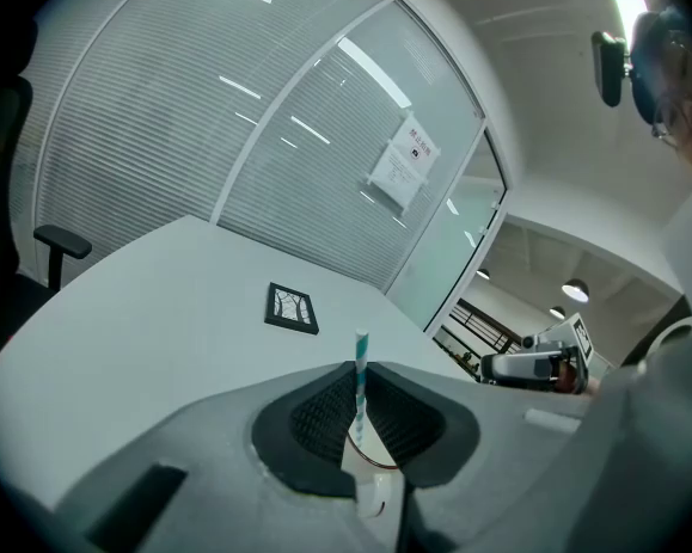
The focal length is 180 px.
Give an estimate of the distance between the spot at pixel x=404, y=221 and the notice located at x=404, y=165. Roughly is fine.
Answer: 33 centimeters
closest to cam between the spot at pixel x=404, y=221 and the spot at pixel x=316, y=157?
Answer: the spot at pixel x=316, y=157
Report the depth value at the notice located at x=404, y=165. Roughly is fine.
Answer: 86 centimeters
